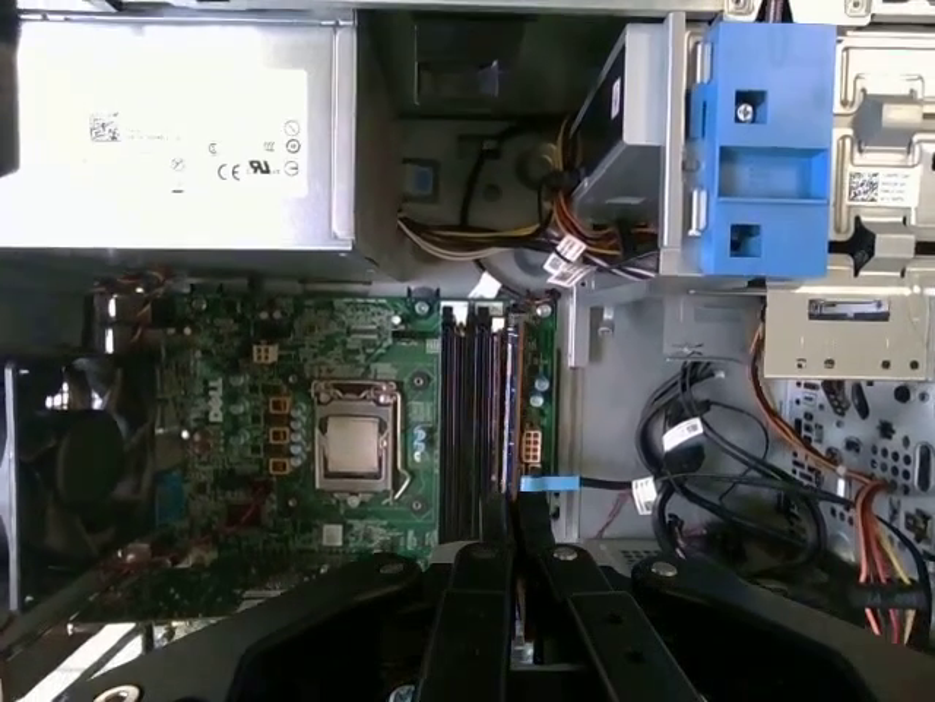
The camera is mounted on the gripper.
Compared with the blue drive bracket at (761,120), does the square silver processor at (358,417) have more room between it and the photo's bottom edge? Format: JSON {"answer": "no"}
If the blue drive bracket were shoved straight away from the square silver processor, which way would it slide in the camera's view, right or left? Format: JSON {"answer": "right"}
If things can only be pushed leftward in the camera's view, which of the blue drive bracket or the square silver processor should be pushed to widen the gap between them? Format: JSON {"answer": "the square silver processor"}
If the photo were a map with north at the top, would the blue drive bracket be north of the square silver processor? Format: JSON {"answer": "yes"}
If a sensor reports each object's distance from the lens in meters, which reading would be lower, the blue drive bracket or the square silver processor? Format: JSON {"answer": "the blue drive bracket"}
